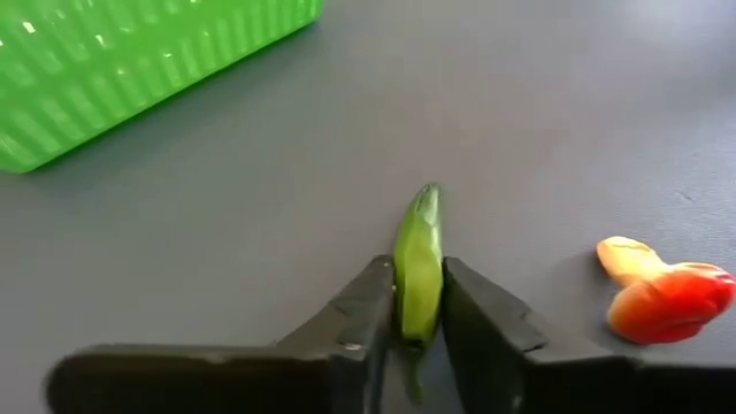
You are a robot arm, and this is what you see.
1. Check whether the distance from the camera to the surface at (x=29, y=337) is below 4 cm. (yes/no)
No
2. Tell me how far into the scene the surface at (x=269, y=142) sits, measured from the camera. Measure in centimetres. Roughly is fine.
12 cm
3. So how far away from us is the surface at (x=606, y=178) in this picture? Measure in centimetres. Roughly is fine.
13 cm
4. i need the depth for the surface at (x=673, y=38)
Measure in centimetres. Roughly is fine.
18 cm
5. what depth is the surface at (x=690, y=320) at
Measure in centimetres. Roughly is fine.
9 cm
